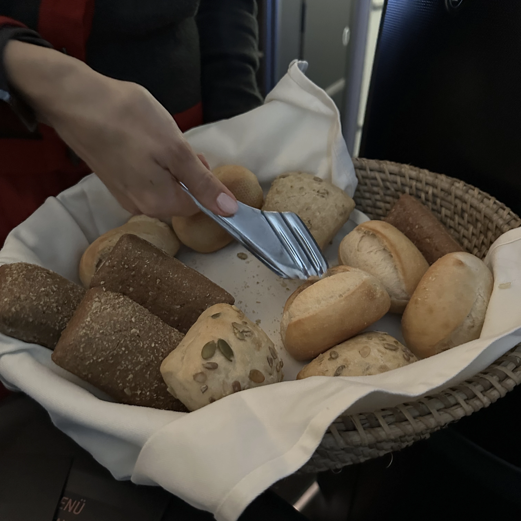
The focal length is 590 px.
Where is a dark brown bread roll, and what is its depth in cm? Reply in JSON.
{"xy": [158, 282], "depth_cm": 37.6}
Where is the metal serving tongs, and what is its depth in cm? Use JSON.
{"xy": [273, 240], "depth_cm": 38.4}
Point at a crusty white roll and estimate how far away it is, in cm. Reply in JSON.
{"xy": [220, 358], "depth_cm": 31.0}
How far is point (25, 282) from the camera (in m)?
0.35
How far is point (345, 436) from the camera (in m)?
0.28
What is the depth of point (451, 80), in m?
0.39
